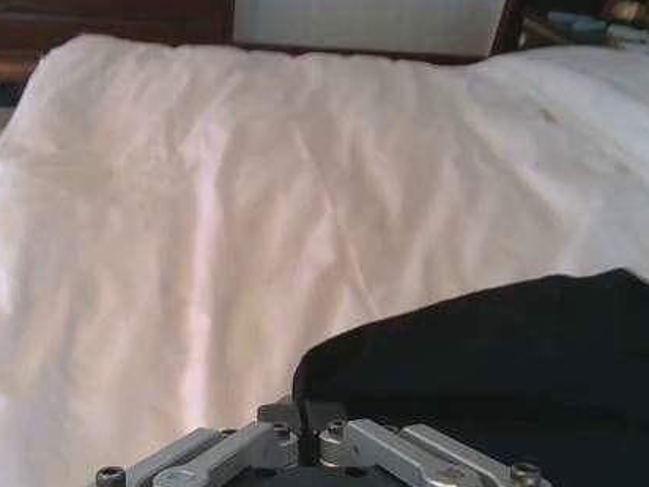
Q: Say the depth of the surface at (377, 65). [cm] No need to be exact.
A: 148 centimetres
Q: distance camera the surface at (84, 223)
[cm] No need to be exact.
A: 75 centimetres
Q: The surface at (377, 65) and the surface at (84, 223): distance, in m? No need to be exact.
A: 0.93 metres
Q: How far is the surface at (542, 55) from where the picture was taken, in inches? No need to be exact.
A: 63 inches
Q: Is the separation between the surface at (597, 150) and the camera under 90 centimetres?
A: Nope
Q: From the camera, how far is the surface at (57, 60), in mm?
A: 1168 millimetres
